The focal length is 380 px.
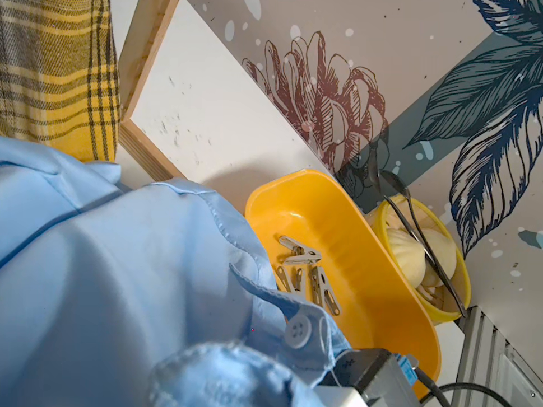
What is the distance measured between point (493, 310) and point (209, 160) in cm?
50.7

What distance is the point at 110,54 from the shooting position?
0.28 m

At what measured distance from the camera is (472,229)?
0.57 metres

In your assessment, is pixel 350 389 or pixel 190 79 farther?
pixel 190 79

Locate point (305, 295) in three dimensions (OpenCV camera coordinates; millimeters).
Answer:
(36, 95, 407)

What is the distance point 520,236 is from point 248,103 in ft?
1.38

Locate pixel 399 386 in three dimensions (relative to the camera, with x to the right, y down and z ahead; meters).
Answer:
(0.050, 0.067, 0.144)

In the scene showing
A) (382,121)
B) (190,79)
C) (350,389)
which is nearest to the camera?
(350,389)

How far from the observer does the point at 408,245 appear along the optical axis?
45.3cm

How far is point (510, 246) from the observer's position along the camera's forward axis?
21.93 inches

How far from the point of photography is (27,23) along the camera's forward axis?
9.17 inches

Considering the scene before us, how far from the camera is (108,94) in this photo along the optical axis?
28.9cm

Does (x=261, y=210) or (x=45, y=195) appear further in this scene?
(x=261, y=210)

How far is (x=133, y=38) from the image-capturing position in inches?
11.95

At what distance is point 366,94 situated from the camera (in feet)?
1.89

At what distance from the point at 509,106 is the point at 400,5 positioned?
18.0 cm

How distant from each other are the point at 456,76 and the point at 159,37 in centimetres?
38.4

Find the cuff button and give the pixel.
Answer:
(296, 331)
